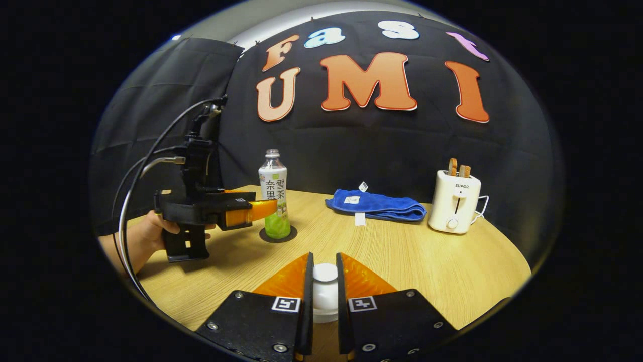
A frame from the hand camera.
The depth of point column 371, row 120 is 20.6 inches.
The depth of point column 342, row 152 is 23.9 inches.
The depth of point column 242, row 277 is 7.9 inches.
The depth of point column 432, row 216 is 13.4 inches.
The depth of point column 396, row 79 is 16.5 inches.
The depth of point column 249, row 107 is 30.0 inches.
